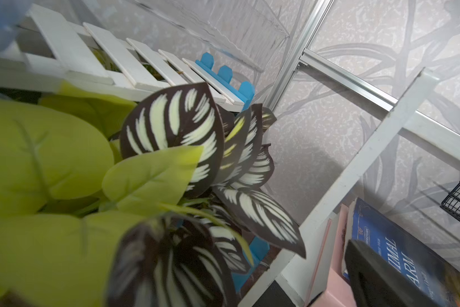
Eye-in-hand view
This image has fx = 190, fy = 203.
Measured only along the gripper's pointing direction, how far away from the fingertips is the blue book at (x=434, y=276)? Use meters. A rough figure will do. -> Close to 0.06 m.
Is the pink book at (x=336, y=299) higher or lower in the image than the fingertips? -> The pink book at (x=336, y=299) is lower in the image.
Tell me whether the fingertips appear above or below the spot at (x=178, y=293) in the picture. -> In the picture, the fingertips are above the spot at (x=178, y=293).
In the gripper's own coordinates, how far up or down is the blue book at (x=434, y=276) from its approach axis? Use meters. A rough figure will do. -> It's 0.14 m down.
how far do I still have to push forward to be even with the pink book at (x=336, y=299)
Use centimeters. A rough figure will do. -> About 2 cm.
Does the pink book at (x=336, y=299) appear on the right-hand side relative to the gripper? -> yes
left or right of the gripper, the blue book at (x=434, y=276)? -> Pretty sure it's right.
